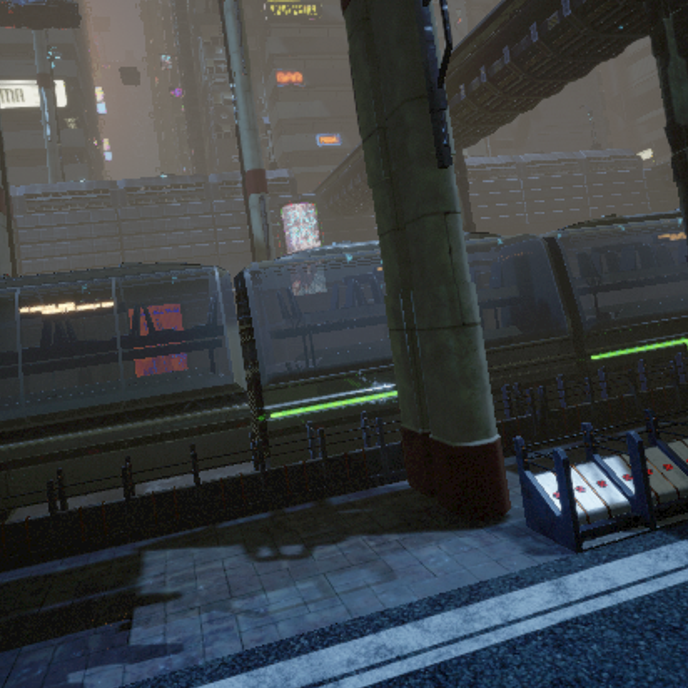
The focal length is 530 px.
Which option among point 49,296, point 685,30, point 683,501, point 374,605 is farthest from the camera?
point 49,296

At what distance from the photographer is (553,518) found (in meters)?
7.71

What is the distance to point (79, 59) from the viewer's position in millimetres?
44682

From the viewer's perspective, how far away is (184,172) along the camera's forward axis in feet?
215

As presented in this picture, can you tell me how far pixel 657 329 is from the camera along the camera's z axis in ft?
48.7

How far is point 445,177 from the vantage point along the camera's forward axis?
27.1 ft

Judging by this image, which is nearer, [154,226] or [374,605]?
[374,605]

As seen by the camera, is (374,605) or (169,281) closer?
(374,605)

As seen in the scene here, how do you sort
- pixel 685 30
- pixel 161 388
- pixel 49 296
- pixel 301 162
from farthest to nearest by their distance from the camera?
pixel 301 162 → pixel 49 296 → pixel 685 30 → pixel 161 388

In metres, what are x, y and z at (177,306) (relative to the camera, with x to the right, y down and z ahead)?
(-10.85, -2.53, 33.86)

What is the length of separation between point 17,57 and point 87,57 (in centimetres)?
1304

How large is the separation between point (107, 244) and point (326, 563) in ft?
98.8

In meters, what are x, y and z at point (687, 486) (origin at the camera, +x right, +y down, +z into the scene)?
(4.91, 2.00, 8.36)

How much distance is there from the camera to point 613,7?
13652 millimetres

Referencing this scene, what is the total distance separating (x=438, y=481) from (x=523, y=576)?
232 centimetres

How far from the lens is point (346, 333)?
1487 inches

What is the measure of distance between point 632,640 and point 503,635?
1163mm

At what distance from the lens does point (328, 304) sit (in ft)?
122

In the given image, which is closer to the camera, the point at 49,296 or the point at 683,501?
the point at 683,501

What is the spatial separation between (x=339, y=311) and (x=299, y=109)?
39535 mm

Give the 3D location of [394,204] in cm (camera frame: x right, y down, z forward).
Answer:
(88, -251, 937)

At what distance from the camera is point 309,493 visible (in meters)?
10.4

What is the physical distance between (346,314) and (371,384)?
1.68m
